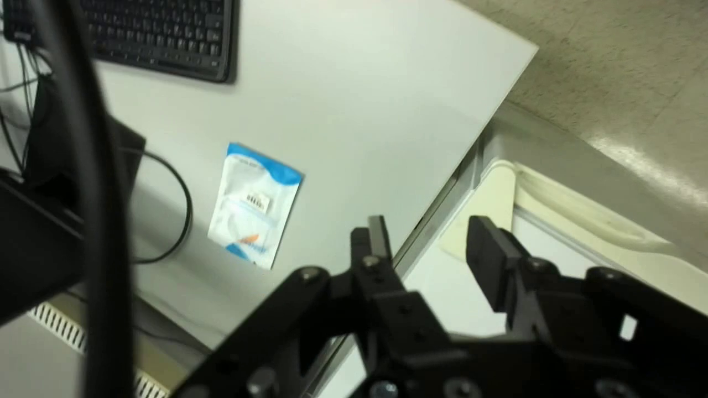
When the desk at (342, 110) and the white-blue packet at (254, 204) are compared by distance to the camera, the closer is the desk.
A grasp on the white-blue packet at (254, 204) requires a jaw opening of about 10.8 centimetres.
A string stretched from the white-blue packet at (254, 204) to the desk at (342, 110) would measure 18.6 centimetres.
